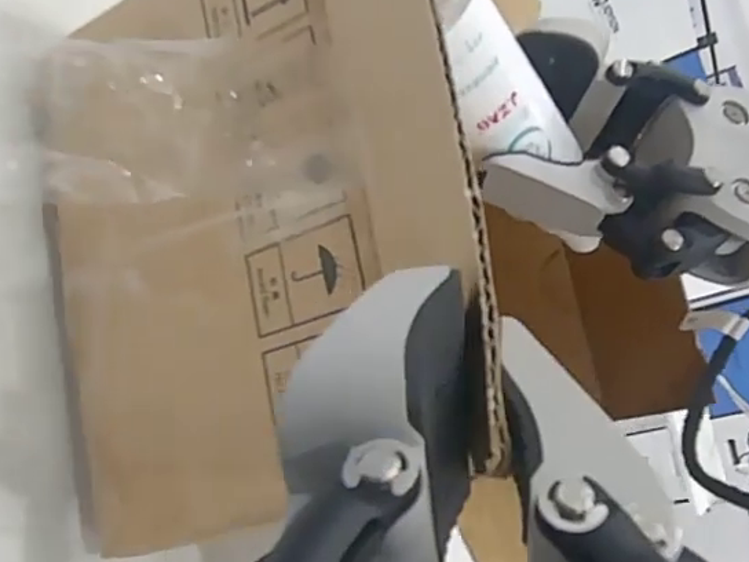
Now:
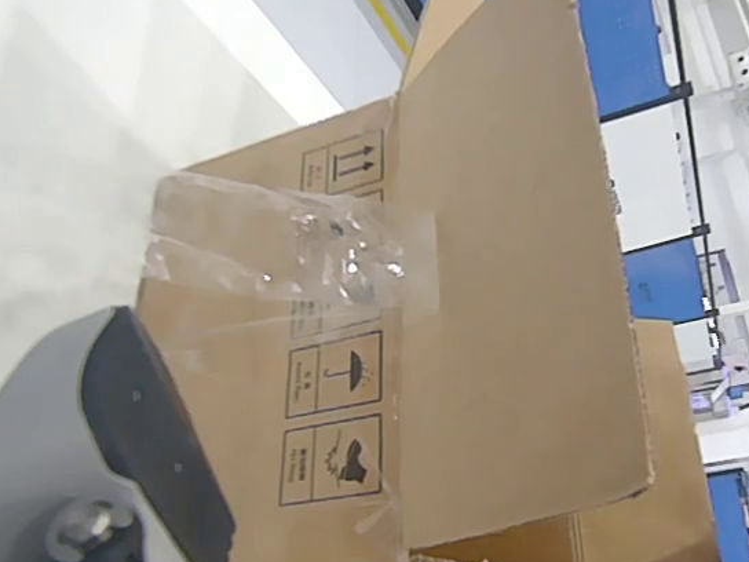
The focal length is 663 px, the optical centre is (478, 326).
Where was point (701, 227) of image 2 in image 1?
[707, 37]
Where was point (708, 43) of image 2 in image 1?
out of view
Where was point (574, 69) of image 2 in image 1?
out of view
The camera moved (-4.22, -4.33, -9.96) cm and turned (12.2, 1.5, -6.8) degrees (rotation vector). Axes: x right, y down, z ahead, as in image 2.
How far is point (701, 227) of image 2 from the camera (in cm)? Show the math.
Same point in image 1: (707, 37)
Lens distortion: small
With the camera's turn undone = (707, 37) rotated by (-12.2, -1.5, 6.8) degrees = (697, 220)
Disparity in y = 220 - 227 = -7 px, too small to triangulate
Depth: about 409.0 cm
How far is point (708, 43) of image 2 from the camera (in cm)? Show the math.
Same point in image 1: out of view, so can't triangulate
Depth: about 669.9 cm
